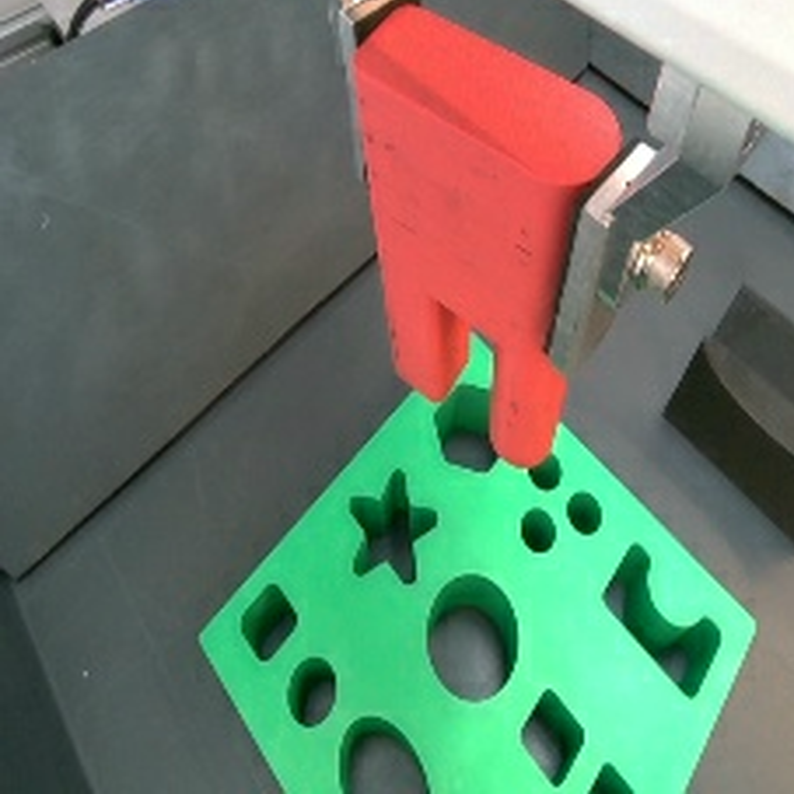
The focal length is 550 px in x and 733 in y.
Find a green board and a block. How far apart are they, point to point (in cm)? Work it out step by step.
Green board: at (624, 655), depth ≈ 31.3 cm
Block: at (484, 162), depth ≈ 12.2 cm
Offset across the image ≈ 19.0 cm
Depth offset = 31.3 − 12.2 = 19.1 cm
Total distance = √(offset across the image² + depth offset²) = √(19.0² + 19.1²) = 26.9 cm
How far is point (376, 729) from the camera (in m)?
0.321
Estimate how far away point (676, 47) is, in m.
0.072
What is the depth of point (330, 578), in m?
0.329
